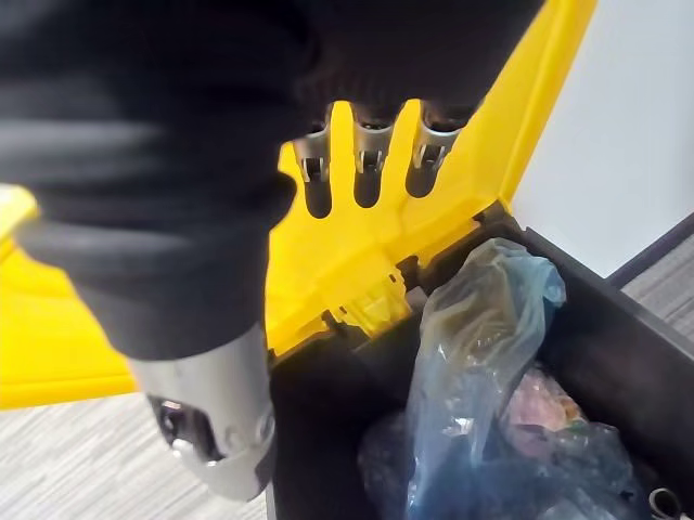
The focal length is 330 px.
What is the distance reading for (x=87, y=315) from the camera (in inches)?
7.24

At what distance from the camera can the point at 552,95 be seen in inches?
11.06

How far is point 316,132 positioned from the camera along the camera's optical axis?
0.139 meters

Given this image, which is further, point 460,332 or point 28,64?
point 460,332

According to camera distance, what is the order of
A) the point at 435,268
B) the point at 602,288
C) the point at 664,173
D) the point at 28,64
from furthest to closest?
the point at 664,173
the point at 435,268
the point at 602,288
the point at 28,64

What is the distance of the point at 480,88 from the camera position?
0.237 feet

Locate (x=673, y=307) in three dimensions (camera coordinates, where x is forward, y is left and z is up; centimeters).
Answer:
(58.2, -60.7, -6.1)

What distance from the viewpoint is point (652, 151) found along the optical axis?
0.424 m

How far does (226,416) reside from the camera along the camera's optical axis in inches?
2.58

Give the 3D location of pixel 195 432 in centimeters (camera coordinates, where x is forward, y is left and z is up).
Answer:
(6.4, 2.7, -3.1)

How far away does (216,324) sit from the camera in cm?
5.7

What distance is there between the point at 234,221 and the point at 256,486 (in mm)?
81

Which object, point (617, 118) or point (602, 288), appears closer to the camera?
point (602, 288)

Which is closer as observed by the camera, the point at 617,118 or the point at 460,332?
the point at 460,332

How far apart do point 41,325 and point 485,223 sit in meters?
0.366

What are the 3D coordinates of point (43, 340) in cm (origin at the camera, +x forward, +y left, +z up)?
(18.0, 15.9, -3.7)

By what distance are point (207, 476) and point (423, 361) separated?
27.0 cm

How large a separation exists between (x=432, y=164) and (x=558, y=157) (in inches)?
12.59

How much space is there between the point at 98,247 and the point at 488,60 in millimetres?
72

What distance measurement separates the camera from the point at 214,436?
6.6cm

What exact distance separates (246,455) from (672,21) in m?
0.563

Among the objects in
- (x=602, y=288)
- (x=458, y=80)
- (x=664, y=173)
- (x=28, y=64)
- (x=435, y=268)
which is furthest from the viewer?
(x=664, y=173)

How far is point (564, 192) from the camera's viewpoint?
0.417 metres
